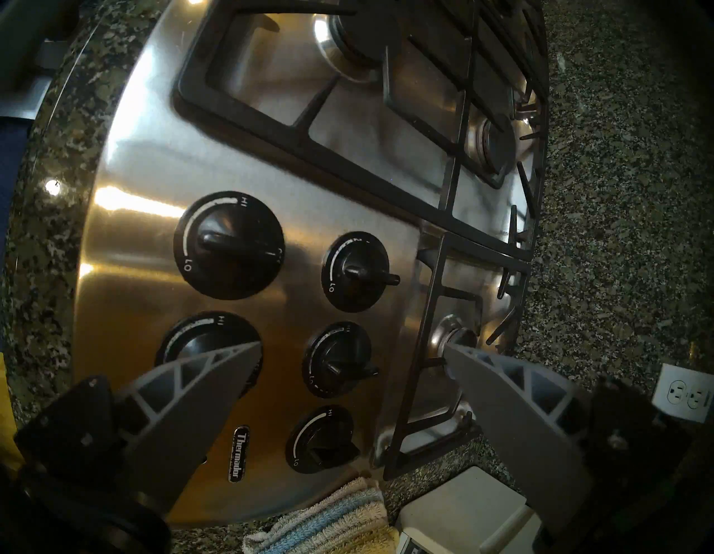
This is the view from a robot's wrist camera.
**Question:** camera to the spot at (x=403, y=346) distance pls
(Unit: inches) Roughly is fine.
**Answer:** 11

**Question:** the depth at the spot at (x=567, y=52)? (Unit: inches) Roughly is fine.
**Answer:** 16

**Question:** In the actual world, the spot at (x=567, y=52) is how far from the spot at (x=501, y=59)? (Unit: inches) Roughly is fine.
**Answer:** 12

**Question:** Which is at a greater distance from the camera, the spot at (x=221, y=230) or the spot at (x=526, y=321)?
**Answer:** spot at (x=526, y=321)

**Question:** Tell me by how much the spot at (x=501, y=59) is farther from the camera than the spot at (x=319, y=231). (Unit: inches) Roughly is fine.
**Answer:** 4

**Question:** Is the camera more than 2.7 inches away from the spot at (x=142, y=360)?
**Answer:** yes

**Question:** Q: distance between the spot at (x=403, y=346) and the spot at (x=319, y=231)? (Unit: inches) Roughly is fine.
**Answer:** 6

